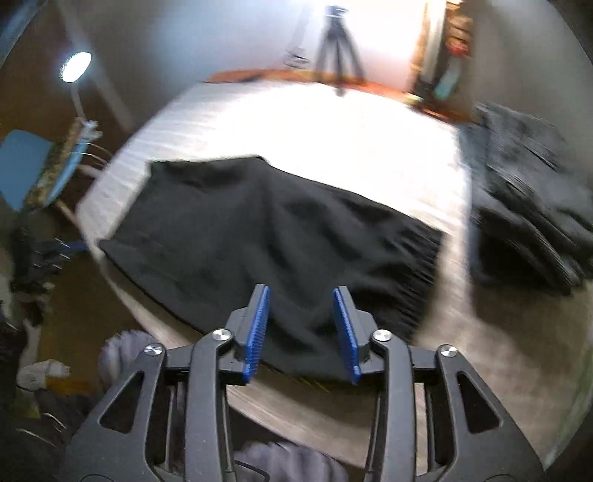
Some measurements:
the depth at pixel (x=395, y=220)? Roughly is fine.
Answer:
That's 28 centimetres.
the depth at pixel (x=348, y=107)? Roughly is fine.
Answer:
That's 44 centimetres.
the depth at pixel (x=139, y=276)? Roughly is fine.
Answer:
That's 30 centimetres.
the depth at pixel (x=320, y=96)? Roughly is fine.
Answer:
That's 47 centimetres.
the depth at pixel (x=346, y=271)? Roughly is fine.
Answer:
That's 26 centimetres.
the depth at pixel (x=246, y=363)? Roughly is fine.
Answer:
That's 7 centimetres.
